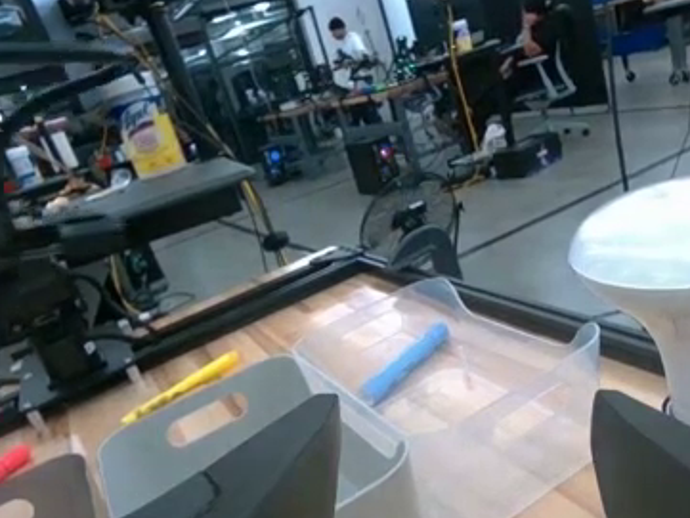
How far is the blue marker in front of your fingers, counting only the direction they point in millimeters? No need to be exact. Answer: 367
Tell me if the blue marker is further right than the fingers. Yes or no? Answer: no
